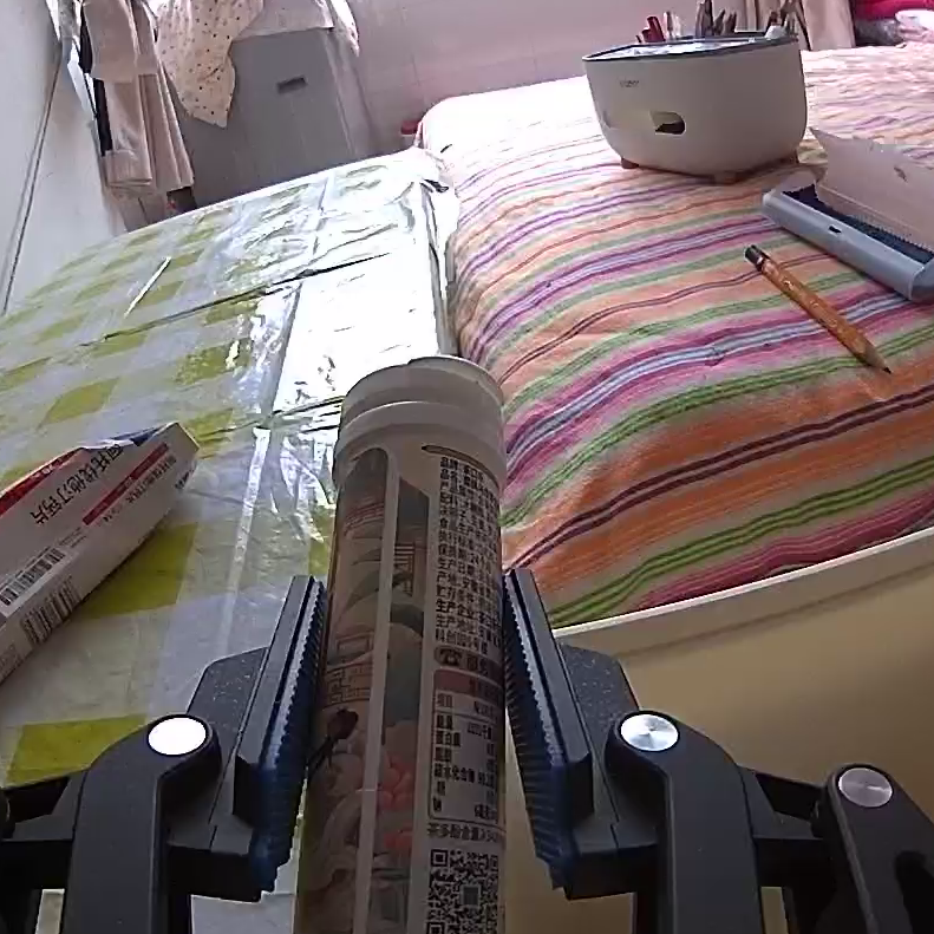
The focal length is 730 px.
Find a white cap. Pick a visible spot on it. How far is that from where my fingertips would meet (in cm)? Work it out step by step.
Where the fingertips would meet: pixel (412, 623), depth ~ 12.9 cm
White cap: pixel (420, 397), depth ~ 12.4 cm
Forward = object depth - fingertip depth = 12.4 - 12.9 = -0.5 cm
Right of the fingertips ~ 0.1 cm
Down from the fingertips ~ -4.1 cm
Total distance = sqrt(forward**2 + right**2 + down**2) = sqrt((-0.5)**2 + 0.1**2 + (-4.1)**2) = 4.1 cm
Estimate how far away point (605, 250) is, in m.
0.464
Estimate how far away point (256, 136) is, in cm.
201.6
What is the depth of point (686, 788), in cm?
6.7
